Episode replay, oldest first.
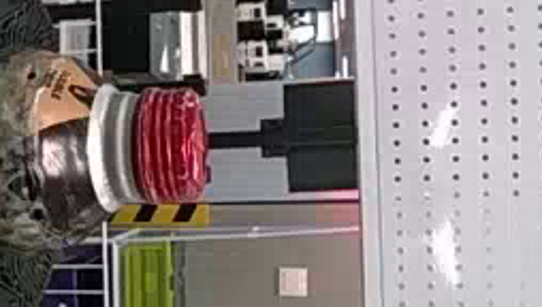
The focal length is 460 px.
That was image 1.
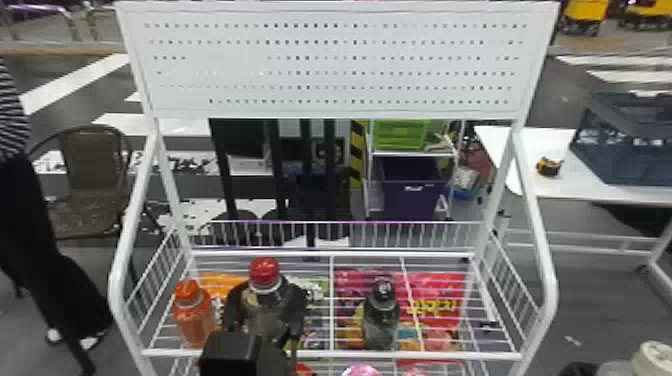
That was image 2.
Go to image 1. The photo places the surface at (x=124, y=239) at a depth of 69.3 in.
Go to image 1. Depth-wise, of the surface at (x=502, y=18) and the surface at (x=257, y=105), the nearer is the surface at (x=502, y=18).
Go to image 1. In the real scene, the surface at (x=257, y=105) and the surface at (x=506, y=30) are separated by 65.0 in, point to point.
